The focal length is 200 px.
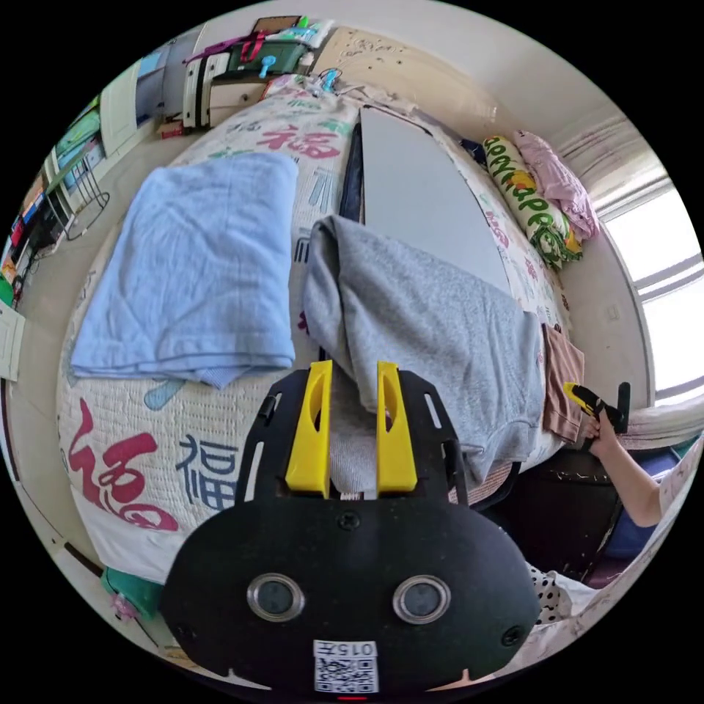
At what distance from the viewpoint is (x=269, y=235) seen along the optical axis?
0.24 meters

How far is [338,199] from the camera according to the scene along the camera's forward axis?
1.221 feet

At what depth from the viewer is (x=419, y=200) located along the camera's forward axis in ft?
1.50

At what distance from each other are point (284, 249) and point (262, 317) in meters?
0.11

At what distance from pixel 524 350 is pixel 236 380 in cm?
65.6

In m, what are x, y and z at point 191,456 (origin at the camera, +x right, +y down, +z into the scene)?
(-0.219, 0.130, 0.201)

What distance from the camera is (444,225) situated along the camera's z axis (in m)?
0.47

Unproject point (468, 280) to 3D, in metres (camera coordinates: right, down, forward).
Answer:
(0.254, -0.175, 0.402)

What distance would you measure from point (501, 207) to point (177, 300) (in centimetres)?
163.3

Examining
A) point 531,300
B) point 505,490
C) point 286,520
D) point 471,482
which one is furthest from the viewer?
point 531,300

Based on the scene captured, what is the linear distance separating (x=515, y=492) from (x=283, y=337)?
72.0 cm

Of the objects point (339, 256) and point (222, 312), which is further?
point (339, 256)

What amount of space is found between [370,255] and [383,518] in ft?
1.04

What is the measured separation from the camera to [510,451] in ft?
1.13

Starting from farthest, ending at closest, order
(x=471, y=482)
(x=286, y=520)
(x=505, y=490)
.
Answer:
(x=505, y=490), (x=471, y=482), (x=286, y=520)

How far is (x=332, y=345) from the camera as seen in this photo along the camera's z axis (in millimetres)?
272

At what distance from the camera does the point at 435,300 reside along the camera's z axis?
0.34 metres

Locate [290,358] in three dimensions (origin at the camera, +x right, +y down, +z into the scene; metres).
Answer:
(-0.079, 0.001, 0.241)

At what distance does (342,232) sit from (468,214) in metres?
0.60

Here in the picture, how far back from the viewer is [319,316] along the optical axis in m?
0.28

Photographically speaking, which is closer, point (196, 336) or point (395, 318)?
point (196, 336)

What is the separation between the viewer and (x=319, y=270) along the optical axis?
0.29 m

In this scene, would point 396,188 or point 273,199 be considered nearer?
point 273,199
